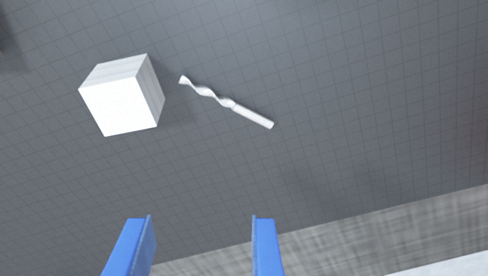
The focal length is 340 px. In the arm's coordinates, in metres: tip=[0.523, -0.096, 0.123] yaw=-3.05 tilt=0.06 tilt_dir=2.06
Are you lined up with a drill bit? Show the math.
Drill bit: at (229, 103)
Going straight down, the gripper lands at: (214, 98)
Gap right in the picture: about 0.008 m
Gap up in the picture: about -0.003 m
Picture right, in the arm's axes = (cos(yaw), sin(yaw)) = (cos(-3.05), sin(-3.05)) = (-0.996, -0.091)
Picture up, in the arm's axes = (-sin(yaw), cos(yaw)) = (0.091, -0.996)
Move = gap right * picture right + gap up * picture up = 0.008 * (-0.996, -0.091) + (-0.003) * (0.091, -0.996) = (-0.008, 0.002) m
Goal = tip + move = (0.523, -0.096) + (-0.008, 0.002) = (0.515, -0.094) m
Length of the move = sqrt((-0.008)^2 + 0.002^2) = 0.008 m
Lined up (within 0.02 m)? 0.008 < 0.02, so yes
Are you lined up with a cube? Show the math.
Cube: at (124, 95)
Going straight down, the gripper lands at: (214, 98)
Gap right in the picture: about -0.040 m
Gap up in the picture: about 0.016 m
Picture right, in the arm's axes = (cos(yaw), sin(yaw)) = (cos(-3.05), sin(-3.05)) = (-0.996, -0.091)
Picture up, in the arm's axes = (-sin(yaw), cos(yaw)) = (0.091, -0.996)
Move = gap right * picture right + gap up * picture up = -0.040 * (-0.996, -0.091) + 0.016 * (0.091, -0.996) = (0.041, -0.012) m
Goal = tip + move = (0.523, -0.096) + (0.041, -0.012) = (0.564, -0.108) m
Length of the move = sqrt(0.041^2 + (-0.012)^2) = 0.043 m
Lined up (within 0.02 m)? 0.043 >= 0.02, so no
